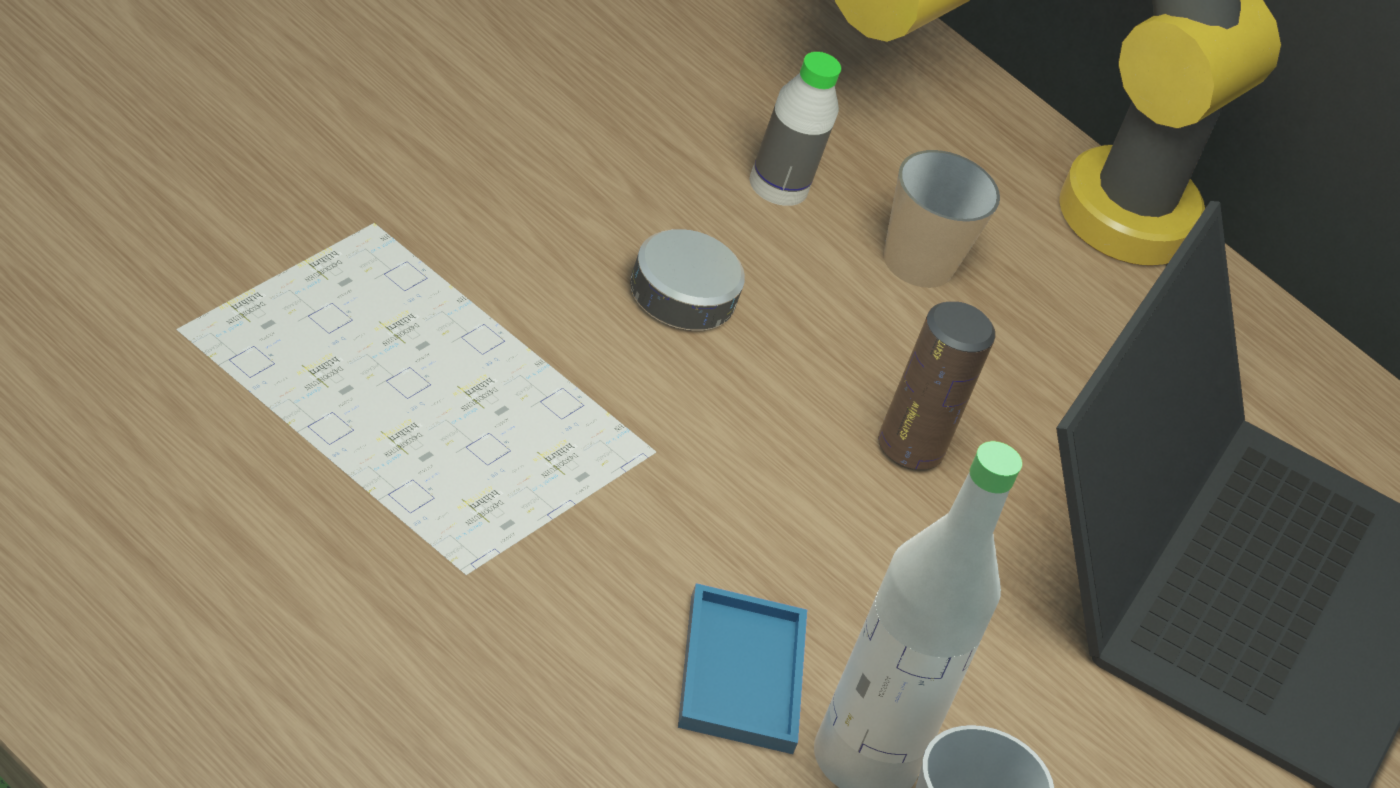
- Would the cup located at (937, 216) make it through a 20 centimetres-wide passage? Answer yes or no.
- yes
- From where this photo was taken, how far away is the bottle located at (797, 132) in centimetres? A rough figure will do. Don't use digits.
- two hundred ninety-two centimetres
- Estimate the bottle located at (797, 132)'s real width, not how big it looks in the image. Give it in centimetres. A rough figure will do. Don't use digits.
- five centimetres
